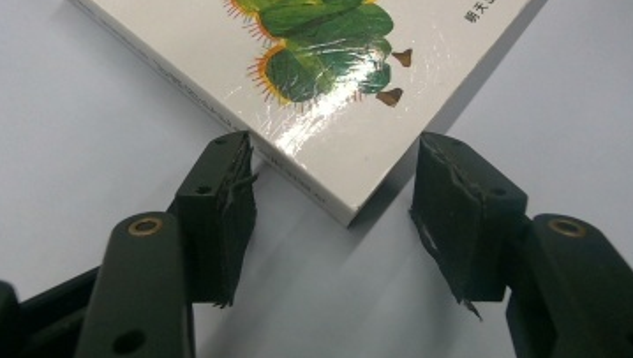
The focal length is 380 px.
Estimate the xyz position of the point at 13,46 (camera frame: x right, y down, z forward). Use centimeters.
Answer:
(-10.3, -4.5, 12.6)

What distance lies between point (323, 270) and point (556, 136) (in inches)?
3.32

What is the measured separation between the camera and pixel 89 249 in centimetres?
10.6

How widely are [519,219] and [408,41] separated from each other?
5.9cm

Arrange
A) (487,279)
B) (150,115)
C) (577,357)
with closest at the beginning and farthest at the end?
(577,357) → (487,279) → (150,115)

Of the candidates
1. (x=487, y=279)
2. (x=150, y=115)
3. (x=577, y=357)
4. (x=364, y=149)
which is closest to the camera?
(x=577, y=357)

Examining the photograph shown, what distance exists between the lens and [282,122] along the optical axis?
0.320 ft

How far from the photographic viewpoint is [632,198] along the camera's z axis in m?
0.115

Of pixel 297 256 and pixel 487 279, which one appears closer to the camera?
pixel 487 279

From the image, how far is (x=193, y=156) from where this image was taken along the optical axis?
115 mm

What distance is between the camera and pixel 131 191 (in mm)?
111

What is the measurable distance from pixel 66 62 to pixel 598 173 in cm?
17.4

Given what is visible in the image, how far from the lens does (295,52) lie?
0.104 meters

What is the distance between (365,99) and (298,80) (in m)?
0.018

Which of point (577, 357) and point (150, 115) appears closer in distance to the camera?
point (577, 357)

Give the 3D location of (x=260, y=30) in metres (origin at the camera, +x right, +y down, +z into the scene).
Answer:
(-0.016, -0.042, 0.106)

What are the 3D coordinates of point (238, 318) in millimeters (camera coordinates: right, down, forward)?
(-20, 36, 101)

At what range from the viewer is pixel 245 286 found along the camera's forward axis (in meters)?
0.104

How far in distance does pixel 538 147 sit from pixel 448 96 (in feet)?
0.131

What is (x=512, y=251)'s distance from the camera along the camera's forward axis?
73mm

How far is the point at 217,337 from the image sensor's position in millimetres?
99

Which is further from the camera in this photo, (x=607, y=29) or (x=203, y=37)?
(x=607, y=29)
